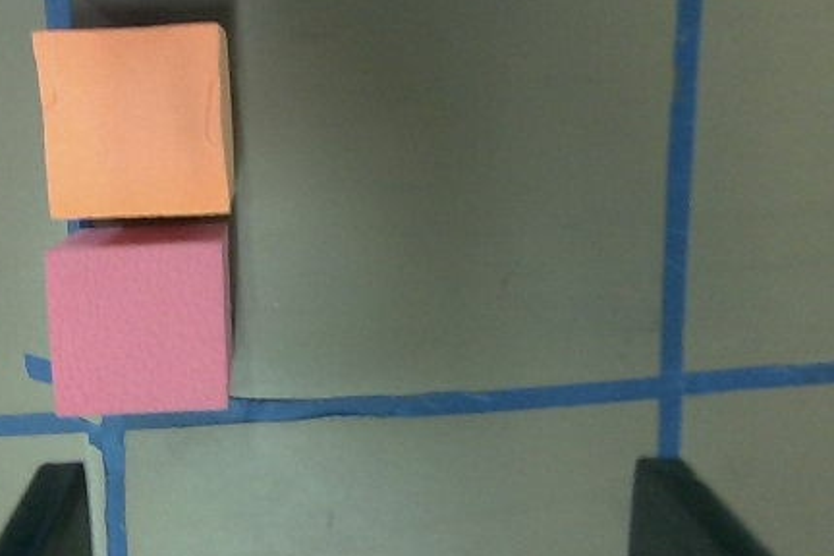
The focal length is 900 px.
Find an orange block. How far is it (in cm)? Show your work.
Location: (138, 118)
Opposite edges: (130, 28), (139, 218)
Apparent size = √((139 − 130)² + (218 − 28)²) = 190 px
Actual size ≈ 6.3 cm
Distance from the camera = focal length × actual size / apparent size = 900 × 6.3 / 190 = 29.8 cm
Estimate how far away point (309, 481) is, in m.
0.384
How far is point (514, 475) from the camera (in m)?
0.387
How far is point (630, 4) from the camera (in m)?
0.344
